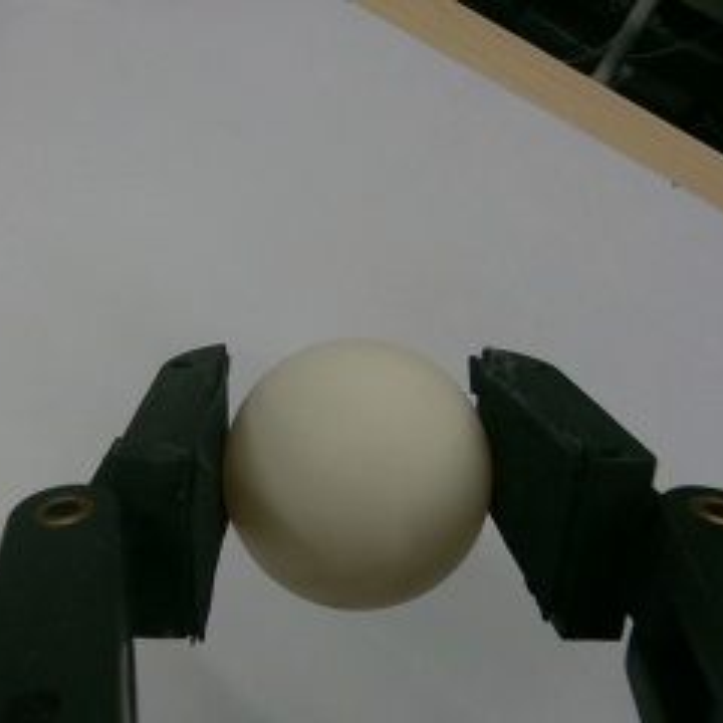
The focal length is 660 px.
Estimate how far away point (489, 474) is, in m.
0.09
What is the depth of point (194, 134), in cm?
28.0
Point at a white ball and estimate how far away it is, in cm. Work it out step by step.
Pixel: (356, 444)
Edges: (227, 474), (489, 474)
Size in pixels = 489 − 227 = 262 px
Physical size ≈ 3.5 cm
Depth = focal length × physical size ÷ size in pixels = 660 × 3.5 ÷ 262 = 8.8 cm
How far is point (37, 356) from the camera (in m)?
0.21
